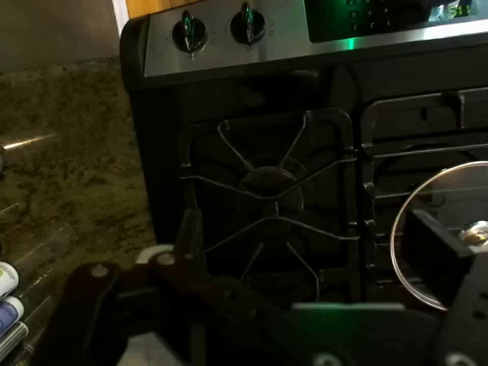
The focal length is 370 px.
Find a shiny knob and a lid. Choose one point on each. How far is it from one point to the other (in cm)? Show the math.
Shiny knob: at (188, 33), depth ≈ 48.4 cm
Lid: at (484, 197), depth ≈ 44.4 cm
Difference across the image ≈ 41.4 cm
Depth difference = 48.4 − 44.4 = 4.0 cm
Total distance = √(difference across the image² + depth difference²) = √(41.4² + 4.0²) = 41.6 cm
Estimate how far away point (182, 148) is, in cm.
48.8
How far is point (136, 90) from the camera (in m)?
0.496
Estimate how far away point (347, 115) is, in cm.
46.0
